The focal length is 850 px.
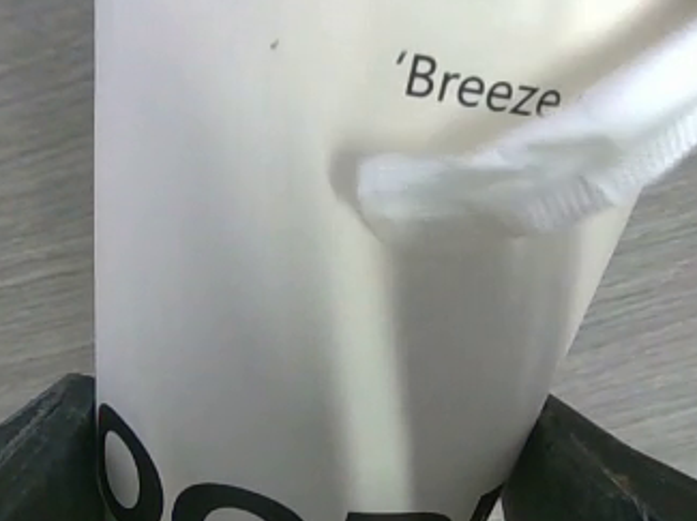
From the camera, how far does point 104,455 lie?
121 millimetres

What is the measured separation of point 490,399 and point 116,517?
0.192 ft

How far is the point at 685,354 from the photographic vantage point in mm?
250

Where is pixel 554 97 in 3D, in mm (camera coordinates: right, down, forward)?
(20, -16, 84)

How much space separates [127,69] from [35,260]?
170 millimetres

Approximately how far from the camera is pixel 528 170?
8.3 cm

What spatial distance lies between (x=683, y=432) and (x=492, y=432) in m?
0.168

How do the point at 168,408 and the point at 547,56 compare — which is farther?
the point at 168,408

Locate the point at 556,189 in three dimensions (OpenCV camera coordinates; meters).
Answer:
(0.021, -0.007, 0.084)

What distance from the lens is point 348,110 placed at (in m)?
0.082

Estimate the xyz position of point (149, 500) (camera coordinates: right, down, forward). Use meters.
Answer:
(-0.027, 0.033, 0.113)

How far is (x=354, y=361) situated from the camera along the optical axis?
0.095m

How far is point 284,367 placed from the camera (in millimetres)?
95

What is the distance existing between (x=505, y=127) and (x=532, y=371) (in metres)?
0.038

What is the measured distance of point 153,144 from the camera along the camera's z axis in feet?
0.298

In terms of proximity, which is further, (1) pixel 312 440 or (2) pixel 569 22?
(1) pixel 312 440

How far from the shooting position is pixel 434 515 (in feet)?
0.366

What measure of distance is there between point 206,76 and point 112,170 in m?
0.021

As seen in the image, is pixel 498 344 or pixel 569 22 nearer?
pixel 569 22

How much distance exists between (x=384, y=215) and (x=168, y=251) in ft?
0.084

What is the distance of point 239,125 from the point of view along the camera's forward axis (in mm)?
85
